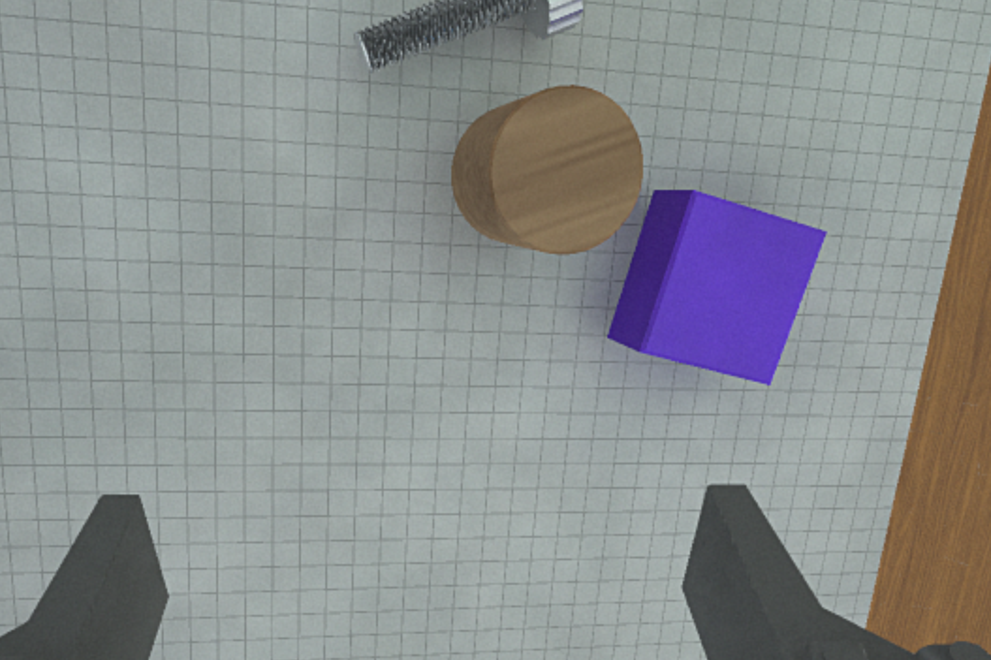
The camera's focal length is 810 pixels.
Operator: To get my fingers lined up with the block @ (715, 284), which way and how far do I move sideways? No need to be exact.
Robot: Right 9 cm.
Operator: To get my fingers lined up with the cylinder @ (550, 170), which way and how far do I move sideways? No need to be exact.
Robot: Right 3 cm.
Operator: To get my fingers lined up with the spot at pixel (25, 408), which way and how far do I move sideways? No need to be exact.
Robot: Left 12 cm.
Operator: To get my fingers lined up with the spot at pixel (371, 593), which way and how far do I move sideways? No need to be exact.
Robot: Left 2 cm.
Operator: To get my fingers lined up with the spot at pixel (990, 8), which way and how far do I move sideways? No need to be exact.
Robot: Right 19 cm.
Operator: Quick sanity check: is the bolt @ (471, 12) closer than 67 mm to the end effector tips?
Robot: No.
